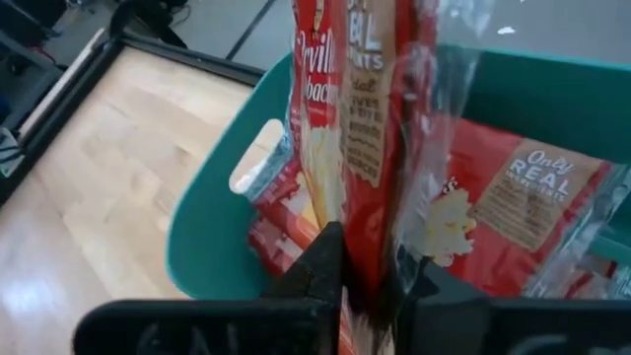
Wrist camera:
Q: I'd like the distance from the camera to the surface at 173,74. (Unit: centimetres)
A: Depth: 50 cm.
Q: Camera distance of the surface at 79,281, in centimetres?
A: Estimated at 40 cm.
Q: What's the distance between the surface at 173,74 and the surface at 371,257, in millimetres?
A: I get 520 mm.
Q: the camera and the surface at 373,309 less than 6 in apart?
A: Yes
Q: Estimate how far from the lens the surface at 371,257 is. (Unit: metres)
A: Approximately 0.08 m.
